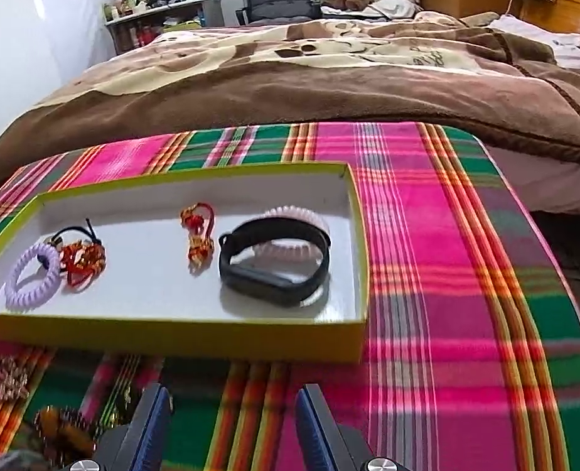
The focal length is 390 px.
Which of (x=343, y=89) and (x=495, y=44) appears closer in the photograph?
(x=343, y=89)

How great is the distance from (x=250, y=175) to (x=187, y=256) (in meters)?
0.081

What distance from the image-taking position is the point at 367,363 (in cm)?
18.3

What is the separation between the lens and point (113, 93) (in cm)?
84.3

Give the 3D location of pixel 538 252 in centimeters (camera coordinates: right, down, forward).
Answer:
(18.2, 0.4, 24.0)

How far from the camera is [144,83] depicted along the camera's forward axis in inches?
34.38

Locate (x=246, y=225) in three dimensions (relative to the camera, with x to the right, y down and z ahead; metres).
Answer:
(-0.027, -0.007, 0.239)

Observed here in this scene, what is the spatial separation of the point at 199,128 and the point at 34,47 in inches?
66.42

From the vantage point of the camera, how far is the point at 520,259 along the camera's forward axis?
9.25 inches

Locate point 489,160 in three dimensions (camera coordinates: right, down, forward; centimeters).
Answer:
(20.3, -8.2, 35.0)

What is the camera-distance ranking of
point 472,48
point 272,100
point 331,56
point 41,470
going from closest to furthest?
1. point 41,470
2. point 272,100
3. point 331,56
4. point 472,48

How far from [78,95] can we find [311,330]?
0.952 metres

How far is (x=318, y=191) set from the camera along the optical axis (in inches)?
11.38

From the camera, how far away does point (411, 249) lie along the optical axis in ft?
0.820

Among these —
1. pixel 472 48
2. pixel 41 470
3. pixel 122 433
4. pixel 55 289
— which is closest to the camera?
pixel 122 433

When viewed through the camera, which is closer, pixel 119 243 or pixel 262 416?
pixel 262 416

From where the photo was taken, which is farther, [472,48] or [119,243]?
[472,48]

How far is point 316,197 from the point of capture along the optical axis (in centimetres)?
28.9

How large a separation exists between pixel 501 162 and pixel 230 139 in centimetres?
54.6

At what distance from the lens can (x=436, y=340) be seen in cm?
19.0

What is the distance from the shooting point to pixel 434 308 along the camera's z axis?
8.14 inches

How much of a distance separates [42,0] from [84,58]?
1.739ft

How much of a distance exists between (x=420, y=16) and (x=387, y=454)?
176.0 centimetres
